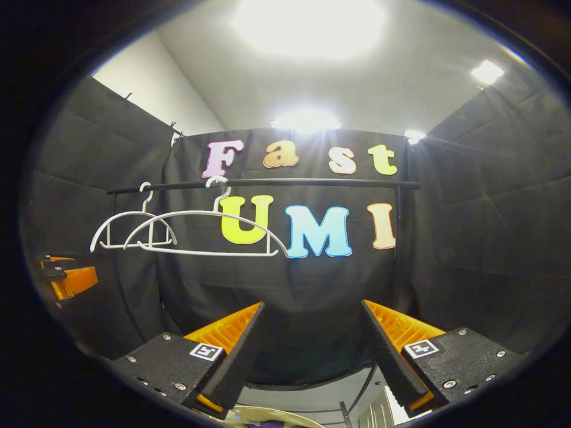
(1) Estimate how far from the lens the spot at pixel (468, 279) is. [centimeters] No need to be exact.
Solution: 46 centimeters.
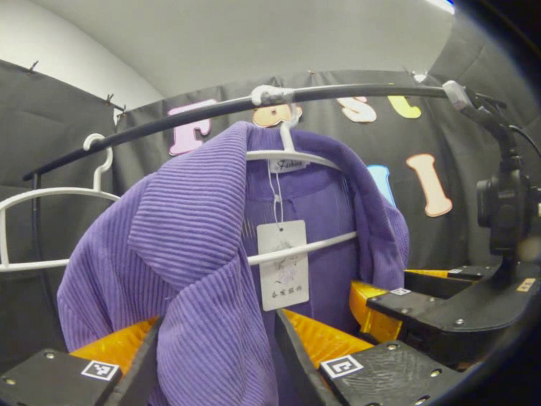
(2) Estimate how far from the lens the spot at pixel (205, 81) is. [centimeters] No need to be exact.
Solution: 232 centimeters.
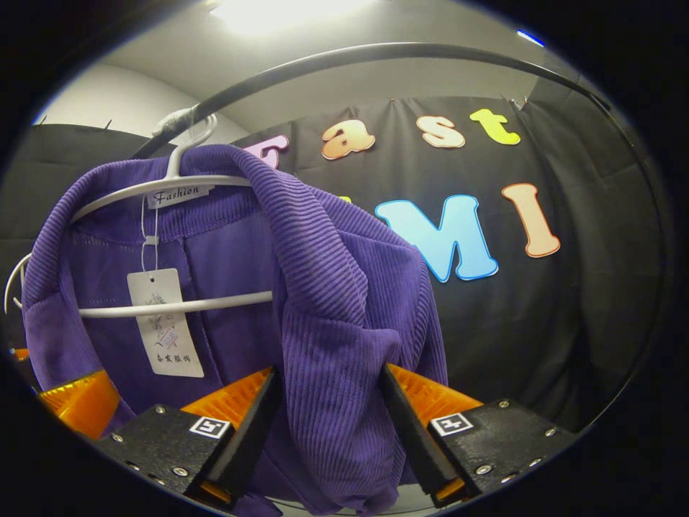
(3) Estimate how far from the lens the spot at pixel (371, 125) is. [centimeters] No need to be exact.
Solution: 85 centimeters.
